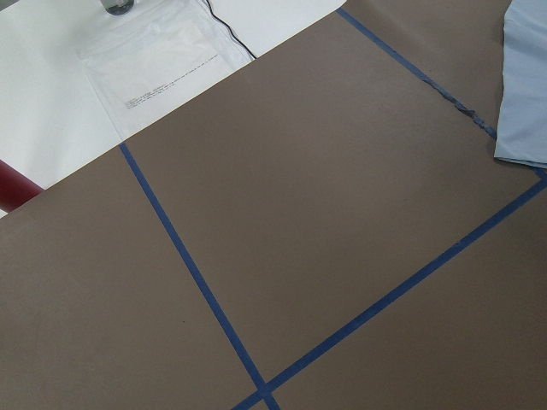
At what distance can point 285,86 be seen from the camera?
1.918 ft

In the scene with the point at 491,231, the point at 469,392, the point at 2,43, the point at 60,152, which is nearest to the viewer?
the point at 469,392

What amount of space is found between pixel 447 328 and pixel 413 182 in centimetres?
17.4

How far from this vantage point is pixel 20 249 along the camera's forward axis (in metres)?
0.538

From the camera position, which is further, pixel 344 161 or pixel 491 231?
pixel 344 161

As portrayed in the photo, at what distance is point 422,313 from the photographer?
421 mm

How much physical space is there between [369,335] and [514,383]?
0.463 feet

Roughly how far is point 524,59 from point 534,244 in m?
0.269

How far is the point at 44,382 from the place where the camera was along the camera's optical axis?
0.455 m

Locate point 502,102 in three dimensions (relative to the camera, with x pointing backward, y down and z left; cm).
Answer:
(-51.4, -13.7, -29.6)

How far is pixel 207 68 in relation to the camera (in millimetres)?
770

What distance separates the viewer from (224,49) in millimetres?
785

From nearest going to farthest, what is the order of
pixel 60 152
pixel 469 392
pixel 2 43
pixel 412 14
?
pixel 469 392, pixel 412 14, pixel 60 152, pixel 2 43

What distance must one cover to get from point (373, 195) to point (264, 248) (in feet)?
0.489

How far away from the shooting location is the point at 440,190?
477 mm

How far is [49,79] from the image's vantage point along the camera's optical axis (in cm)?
83.7

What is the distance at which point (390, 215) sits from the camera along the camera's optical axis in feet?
1.553

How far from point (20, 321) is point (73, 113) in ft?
1.467

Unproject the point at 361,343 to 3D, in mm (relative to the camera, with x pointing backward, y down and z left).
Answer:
(-418, 144, -93)

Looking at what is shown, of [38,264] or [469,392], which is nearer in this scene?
[469,392]

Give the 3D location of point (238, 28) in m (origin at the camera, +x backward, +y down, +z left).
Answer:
(-0.805, -0.362, 0.073)

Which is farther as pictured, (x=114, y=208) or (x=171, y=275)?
(x=114, y=208)

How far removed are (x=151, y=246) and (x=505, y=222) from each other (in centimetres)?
42.3
